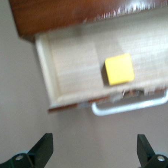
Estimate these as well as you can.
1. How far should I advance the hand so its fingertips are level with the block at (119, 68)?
0.123 m
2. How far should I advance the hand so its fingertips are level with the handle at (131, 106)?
0.178 m
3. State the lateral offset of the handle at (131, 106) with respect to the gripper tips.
right: 0.073 m
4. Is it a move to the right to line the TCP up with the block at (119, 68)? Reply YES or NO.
YES
